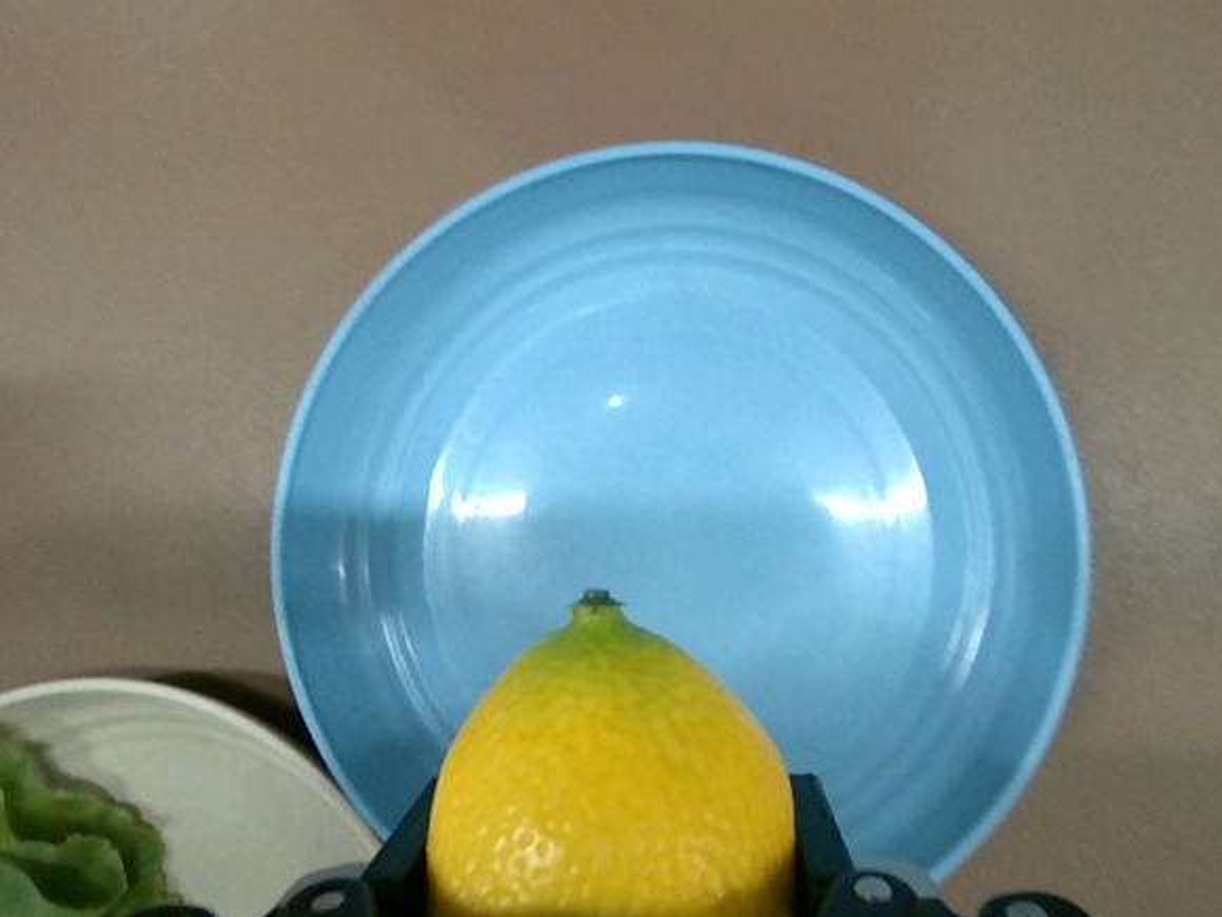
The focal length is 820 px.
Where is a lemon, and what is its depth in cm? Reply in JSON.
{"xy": [612, 842], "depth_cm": 10.5}
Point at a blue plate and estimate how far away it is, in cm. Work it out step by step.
Location: (685, 378)
Endpoints: (282, 468), (1085, 531)
Apparent span = √((1085 - 282)² + (531 - 468)²) = 805 px
Physical span ≈ 19.5 cm
Depth = focal length × physical span / apparent span = 820 × 19.5 / 805 = 19.9 cm
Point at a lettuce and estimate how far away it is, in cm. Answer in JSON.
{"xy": [81, 859], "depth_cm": 22.8}
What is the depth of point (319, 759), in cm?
21.4
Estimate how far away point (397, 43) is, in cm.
23.4
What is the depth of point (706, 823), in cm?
10.9
